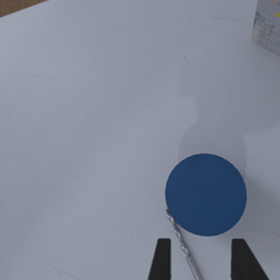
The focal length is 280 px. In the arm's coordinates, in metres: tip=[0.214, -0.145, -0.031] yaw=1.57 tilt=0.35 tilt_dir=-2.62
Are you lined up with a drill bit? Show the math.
Drill bit: at (184, 247)
Going straight down, the gripper lands at: (210, 228)
Gap right in the image ~ -0.023 m
Gap up in the image ~ -0.022 m
Image right, in the arm's axes = (cos(yaw), sin(yaw)) = (cos(1.57), sin(1.57)) = (0.001, 1.000)
Image up, in the arm's axes = (-sin(yaw), cos(yaw)) = (-1.000, 0.001)
Move = gap right * image right + gap up * image up = -0.023 * (0.001, 1.000) + (-0.022) * (-1.000, 0.001) = (0.022, -0.023) m
New position = tip + move = (0.214, -0.145) + (0.022, -0.023) = (0.236, -0.168) m
Length of the move = sqrt(0.022**2 + (-0.023)**2) = 0.032 m
Lined up (within 0.02 m)? 0.032 >= 0.02, so no
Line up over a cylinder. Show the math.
Cylinder: at (205, 195)
Going straight down, the gripper lands at: (210, 228)
Gap right in the image ~ -0.003 m
Gap up in the image ~ 0.020 m
Image right, in the arm's axes = (cos(yaw), sin(yaw)) = (cos(1.57), sin(1.57)) = (0.001, 1.000)
Image up, in the arm's axes = (-sin(yaw), cos(yaw)) = (-1.000, 0.001)
Move = gap right * image right + gap up * image up = -0.003 * (0.001, 1.000) + 0.020 * (-1.000, 0.001) = (-0.020, -0.003) m
New position = tip + move = (0.214, -0.145) + (-0.020, -0.003) = (0.194, -0.148) m
Length of the move = sqrt((-0.020)**2 + (-0.003)**2) = 0.02022 m
Already lined up (within 0.02 m)? 0.02022 >= 0.02, so no
